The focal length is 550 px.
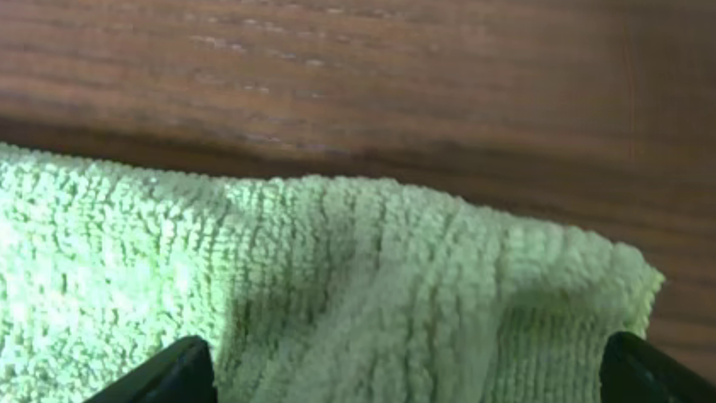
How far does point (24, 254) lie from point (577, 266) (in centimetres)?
10.7

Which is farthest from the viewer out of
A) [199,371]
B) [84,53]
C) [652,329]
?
[84,53]

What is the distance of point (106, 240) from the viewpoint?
11.1 centimetres

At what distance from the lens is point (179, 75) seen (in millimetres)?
142

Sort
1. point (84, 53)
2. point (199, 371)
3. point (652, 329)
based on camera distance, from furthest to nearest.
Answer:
point (84, 53) → point (652, 329) → point (199, 371)

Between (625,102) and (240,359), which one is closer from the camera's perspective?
(240,359)

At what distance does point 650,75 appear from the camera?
13.0 cm

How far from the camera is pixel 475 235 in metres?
0.096

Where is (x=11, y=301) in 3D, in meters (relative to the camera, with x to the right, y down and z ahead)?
(-0.070, 0.020, 0.117)

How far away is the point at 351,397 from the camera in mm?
90

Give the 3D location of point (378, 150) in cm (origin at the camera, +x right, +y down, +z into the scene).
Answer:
(0.5, -1.2, 13.4)

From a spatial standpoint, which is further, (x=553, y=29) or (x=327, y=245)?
(x=553, y=29)

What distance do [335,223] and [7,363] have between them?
0.075 meters

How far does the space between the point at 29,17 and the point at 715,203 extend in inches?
7.06

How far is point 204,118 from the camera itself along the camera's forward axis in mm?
140

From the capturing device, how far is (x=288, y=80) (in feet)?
0.457

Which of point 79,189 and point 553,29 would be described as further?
point 553,29

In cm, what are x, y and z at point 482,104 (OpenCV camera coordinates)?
(3.1, -2.4, 13.3)

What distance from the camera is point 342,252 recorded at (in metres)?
0.102

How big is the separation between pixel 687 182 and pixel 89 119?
14.8 cm

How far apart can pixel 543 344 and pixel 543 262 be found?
0.057 feet

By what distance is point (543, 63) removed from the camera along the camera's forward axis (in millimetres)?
133

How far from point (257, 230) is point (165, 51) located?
0.065 m
